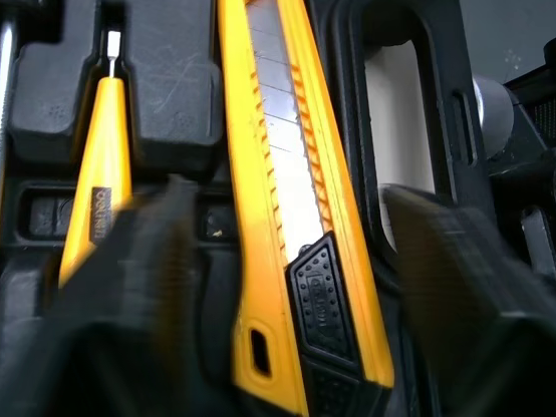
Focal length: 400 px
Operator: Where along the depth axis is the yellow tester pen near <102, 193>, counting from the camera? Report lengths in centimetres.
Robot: It's about 9.6 centimetres away.
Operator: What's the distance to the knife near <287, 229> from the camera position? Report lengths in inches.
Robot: Maybe 4.1 inches.
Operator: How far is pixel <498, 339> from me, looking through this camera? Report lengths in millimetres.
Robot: Looks like 62 millimetres.
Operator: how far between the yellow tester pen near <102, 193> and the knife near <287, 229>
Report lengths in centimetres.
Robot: Straight line: 4.7 centimetres.
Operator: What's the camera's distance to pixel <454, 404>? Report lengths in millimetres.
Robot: Looks like 72 millimetres.
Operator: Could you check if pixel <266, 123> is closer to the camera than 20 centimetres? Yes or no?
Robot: Yes
